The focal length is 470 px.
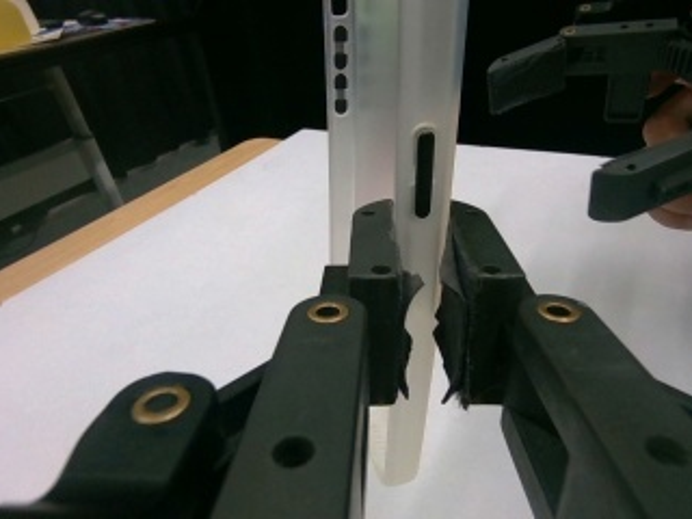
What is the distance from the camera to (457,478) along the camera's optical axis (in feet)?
0.692

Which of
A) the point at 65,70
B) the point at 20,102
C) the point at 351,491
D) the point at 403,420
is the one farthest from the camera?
the point at 65,70

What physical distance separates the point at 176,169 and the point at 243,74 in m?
1.094

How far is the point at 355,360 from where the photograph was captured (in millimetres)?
65

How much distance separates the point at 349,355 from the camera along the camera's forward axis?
0.215 feet

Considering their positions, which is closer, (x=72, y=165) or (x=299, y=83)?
(x=299, y=83)

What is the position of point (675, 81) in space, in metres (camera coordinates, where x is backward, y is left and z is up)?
(-0.214, -0.161, 0.087)

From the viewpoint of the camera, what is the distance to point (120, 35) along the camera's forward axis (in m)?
1.173

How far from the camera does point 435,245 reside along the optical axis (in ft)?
0.314

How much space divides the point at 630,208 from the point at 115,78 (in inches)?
94.77

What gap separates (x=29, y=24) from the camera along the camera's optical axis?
1144 mm

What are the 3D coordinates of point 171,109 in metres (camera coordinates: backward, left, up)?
(-2.388, 0.857, 0.747)

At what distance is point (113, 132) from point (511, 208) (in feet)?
7.292

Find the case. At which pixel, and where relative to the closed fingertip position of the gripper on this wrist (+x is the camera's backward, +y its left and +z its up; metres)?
[396, 163], offset (0.022, 0.010, 0.025)

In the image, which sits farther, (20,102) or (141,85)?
(141,85)

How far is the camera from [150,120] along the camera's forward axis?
2.318 meters

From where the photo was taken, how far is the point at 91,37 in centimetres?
114.1
